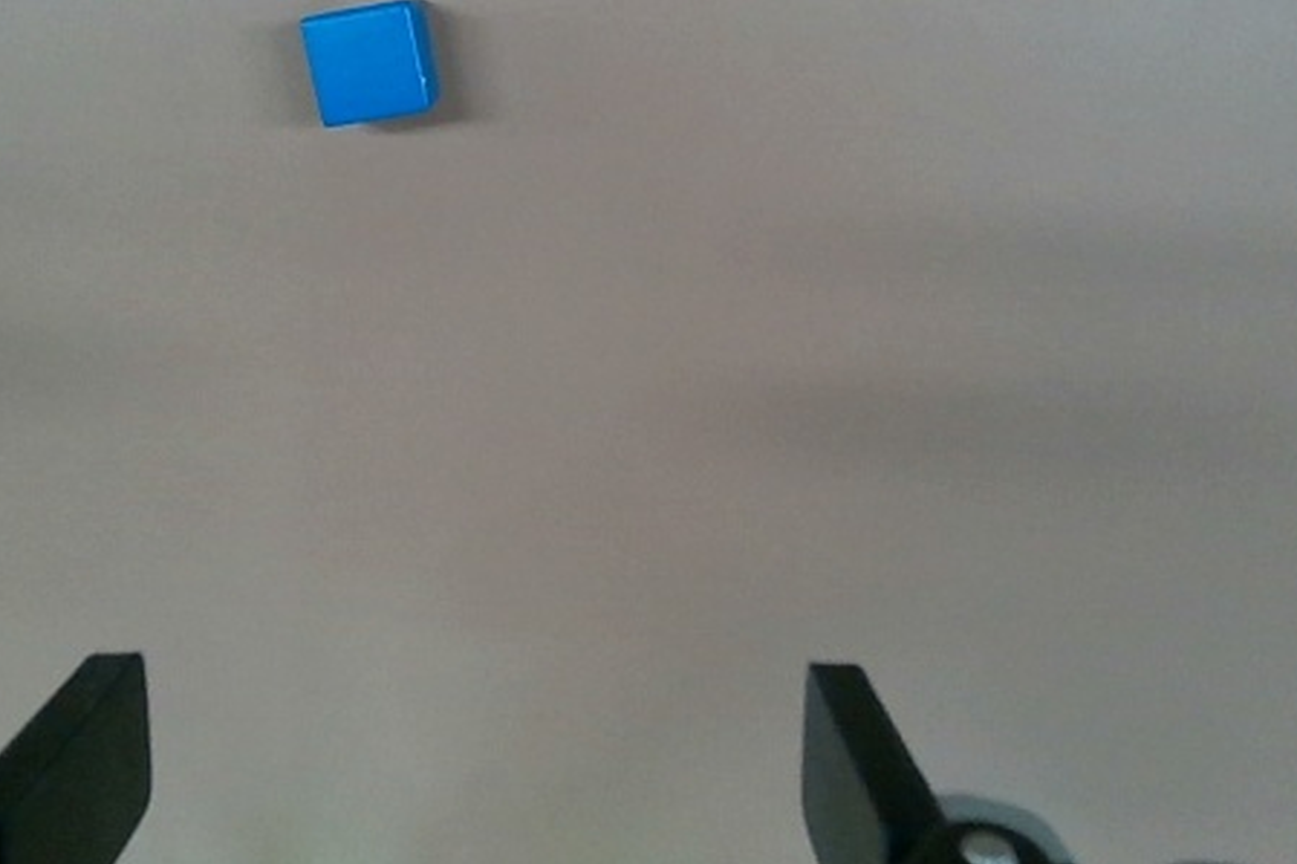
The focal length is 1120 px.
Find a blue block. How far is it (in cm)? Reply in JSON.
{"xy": [371, 50], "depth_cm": 49.1}
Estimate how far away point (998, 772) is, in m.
0.65
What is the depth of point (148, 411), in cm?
58.9
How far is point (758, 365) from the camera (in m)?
0.58
